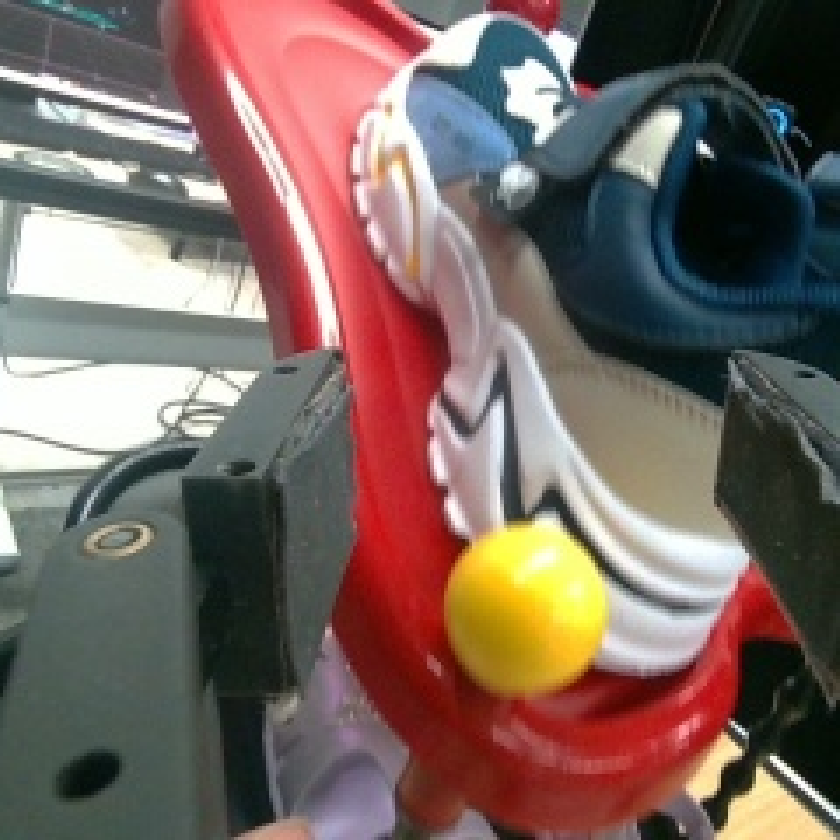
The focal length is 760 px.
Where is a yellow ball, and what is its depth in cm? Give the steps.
Pixel: (526, 610)
Edge pixels: (526, 523), (526, 698)
Apparent size = 698 - 523 = 175 px
Physical size ~ 3.4 cm
Distance = focal length * physical size / apparent size = 760 * 3.4 / 175 = 14.8 cm
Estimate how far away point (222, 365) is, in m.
1.920
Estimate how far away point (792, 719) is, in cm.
36.0
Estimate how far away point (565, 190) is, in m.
0.181
